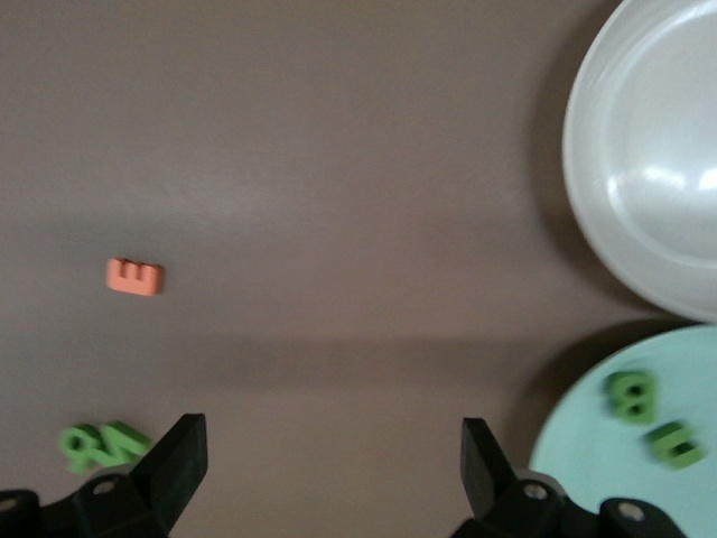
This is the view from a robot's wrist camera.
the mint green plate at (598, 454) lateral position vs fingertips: right by 6.1 in
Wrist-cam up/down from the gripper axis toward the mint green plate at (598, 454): down
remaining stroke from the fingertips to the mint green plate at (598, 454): 3.8 in
